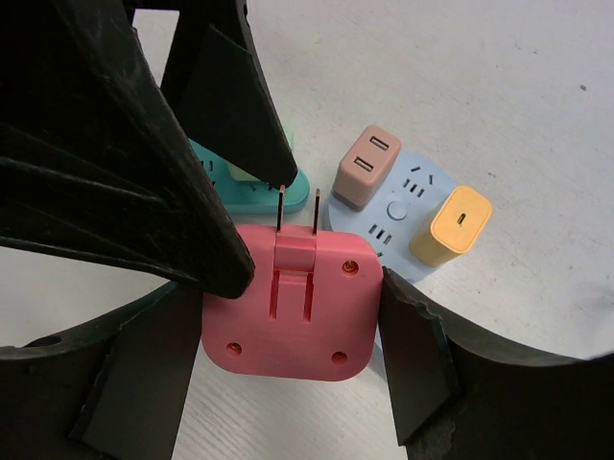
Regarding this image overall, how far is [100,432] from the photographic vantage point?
0.074 m

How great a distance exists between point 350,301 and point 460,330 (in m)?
0.051

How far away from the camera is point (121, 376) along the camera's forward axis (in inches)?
3.19

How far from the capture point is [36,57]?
2.79 inches

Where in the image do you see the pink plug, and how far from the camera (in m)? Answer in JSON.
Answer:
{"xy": [292, 296], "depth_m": 0.133}

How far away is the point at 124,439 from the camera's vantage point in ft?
0.273

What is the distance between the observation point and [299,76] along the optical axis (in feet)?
1.087

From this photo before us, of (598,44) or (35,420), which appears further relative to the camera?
(598,44)

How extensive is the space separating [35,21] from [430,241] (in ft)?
0.682

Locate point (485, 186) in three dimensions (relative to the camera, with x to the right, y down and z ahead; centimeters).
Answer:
(15.0, -4.1, 31.3)

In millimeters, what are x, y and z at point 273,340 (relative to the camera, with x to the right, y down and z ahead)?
(-12, 38, 138)

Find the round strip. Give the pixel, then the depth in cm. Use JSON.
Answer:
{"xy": [361, 218], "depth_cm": 26.5}

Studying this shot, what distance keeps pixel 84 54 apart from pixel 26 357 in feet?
0.182

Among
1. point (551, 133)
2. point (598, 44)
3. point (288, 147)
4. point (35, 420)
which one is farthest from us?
point (598, 44)

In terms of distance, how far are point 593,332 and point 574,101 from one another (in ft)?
0.691

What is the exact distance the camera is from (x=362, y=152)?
23.0 centimetres

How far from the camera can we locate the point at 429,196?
274 millimetres

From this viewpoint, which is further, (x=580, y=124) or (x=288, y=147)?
(x=580, y=124)

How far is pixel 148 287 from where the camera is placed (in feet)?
0.882
